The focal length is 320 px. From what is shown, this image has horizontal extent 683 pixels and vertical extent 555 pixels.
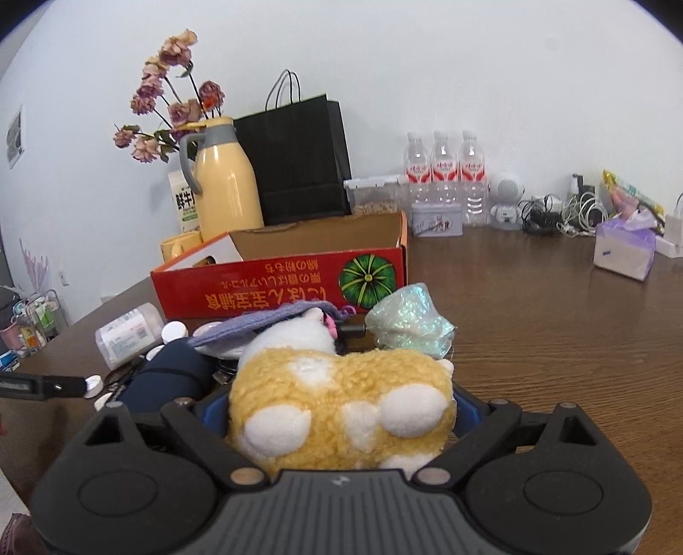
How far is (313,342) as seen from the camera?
14.4 cm

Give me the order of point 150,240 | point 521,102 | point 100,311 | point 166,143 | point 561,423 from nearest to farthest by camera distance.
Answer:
point 561,423, point 100,311, point 521,102, point 166,143, point 150,240

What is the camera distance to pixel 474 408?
0.325 ft

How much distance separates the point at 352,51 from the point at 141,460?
857 millimetres

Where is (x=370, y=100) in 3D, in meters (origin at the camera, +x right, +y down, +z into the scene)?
(0.068, -0.500, 0.644)

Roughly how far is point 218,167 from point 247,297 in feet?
1.18

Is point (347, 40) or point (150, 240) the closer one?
point (347, 40)

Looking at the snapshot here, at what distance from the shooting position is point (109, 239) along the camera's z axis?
1030mm

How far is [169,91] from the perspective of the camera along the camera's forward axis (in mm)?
714

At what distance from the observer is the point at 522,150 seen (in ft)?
1.99

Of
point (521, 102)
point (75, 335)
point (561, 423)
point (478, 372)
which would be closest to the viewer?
point (561, 423)

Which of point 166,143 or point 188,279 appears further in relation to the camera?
point 166,143

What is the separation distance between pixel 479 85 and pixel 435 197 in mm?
317

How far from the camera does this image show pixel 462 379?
225 millimetres

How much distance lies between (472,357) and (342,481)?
0.723 feet

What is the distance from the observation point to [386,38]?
0.56m

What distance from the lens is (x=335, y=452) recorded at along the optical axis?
0.297ft

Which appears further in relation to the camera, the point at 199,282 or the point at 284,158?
the point at 284,158

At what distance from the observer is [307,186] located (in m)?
0.67

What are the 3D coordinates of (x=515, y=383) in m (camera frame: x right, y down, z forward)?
(0.130, 0.057, 0.208)

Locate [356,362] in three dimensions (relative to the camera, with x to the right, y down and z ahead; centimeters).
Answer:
(0.5, 1.8, 10.6)

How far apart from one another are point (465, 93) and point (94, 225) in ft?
4.70

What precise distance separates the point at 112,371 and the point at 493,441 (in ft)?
1.23
